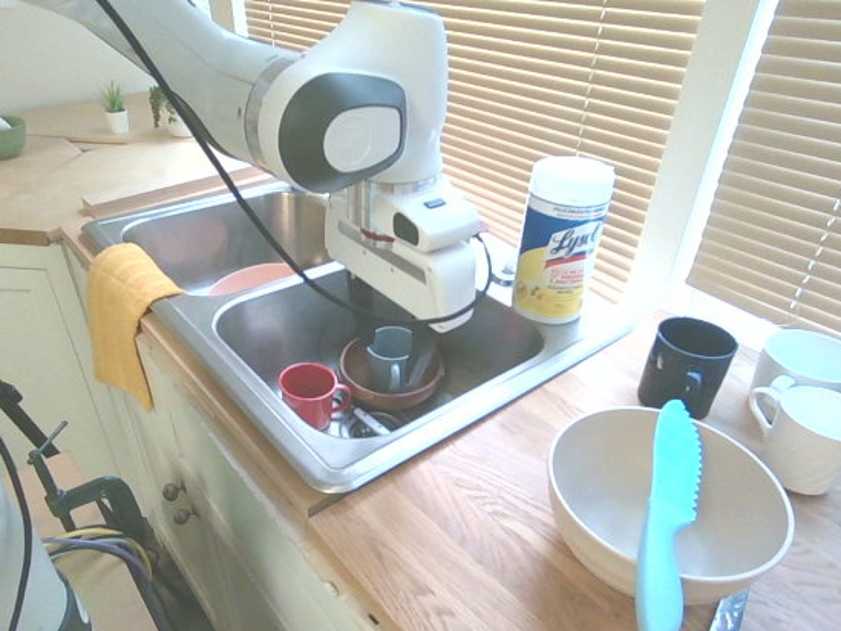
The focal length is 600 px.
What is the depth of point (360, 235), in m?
0.604
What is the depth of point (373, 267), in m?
0.602
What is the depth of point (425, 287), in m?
0.543
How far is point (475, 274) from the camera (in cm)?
53.0
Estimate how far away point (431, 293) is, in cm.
53.9
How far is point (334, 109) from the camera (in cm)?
41.1
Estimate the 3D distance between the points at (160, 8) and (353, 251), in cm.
27.4
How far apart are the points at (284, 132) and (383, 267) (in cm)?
19.6
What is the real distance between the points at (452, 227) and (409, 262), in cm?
6.5
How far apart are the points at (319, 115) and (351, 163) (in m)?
0.042
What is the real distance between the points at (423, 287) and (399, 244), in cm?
4.4
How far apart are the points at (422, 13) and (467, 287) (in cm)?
21.4
